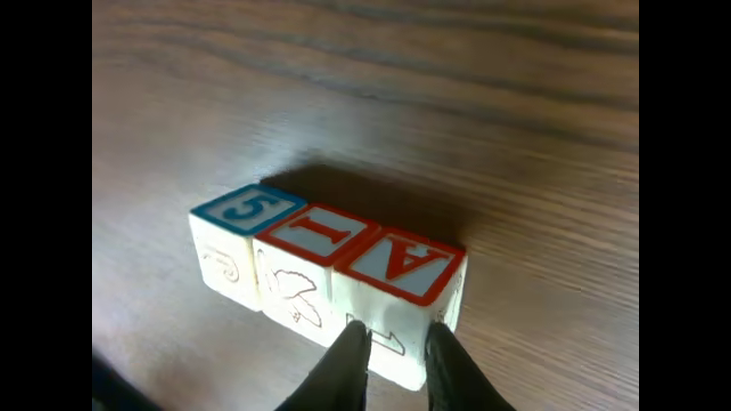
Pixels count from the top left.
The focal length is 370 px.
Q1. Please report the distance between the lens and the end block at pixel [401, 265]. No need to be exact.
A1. ~0.10 m.

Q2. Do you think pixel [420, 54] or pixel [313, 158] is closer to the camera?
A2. Pixel [420, 54].

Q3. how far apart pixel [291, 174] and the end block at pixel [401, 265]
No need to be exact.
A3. ~0.07 m.

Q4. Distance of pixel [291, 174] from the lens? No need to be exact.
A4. ~0.15 m.

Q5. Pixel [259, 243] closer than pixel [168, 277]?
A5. Yep.

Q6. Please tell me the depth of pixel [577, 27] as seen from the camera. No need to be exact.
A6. ~0.08 m.

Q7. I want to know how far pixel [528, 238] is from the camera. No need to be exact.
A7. ~0.10 m.

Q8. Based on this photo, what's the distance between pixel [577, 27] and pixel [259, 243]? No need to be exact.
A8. ~0.10 m.

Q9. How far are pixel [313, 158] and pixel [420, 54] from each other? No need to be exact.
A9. ~0.06 m.

